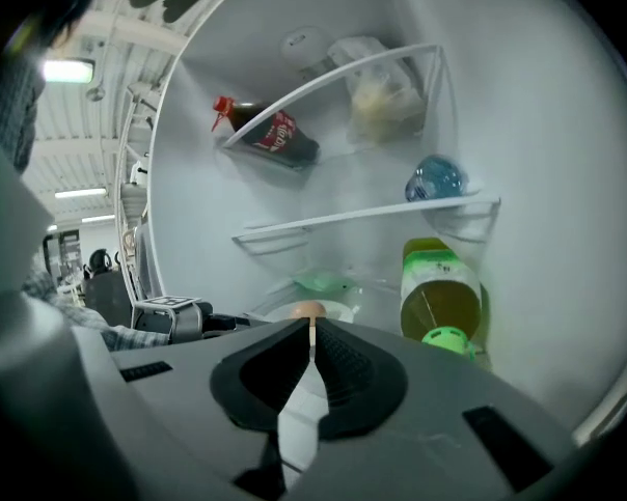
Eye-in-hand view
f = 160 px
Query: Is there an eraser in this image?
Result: No
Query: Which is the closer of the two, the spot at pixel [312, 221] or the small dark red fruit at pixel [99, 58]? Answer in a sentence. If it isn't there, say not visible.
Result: not visible
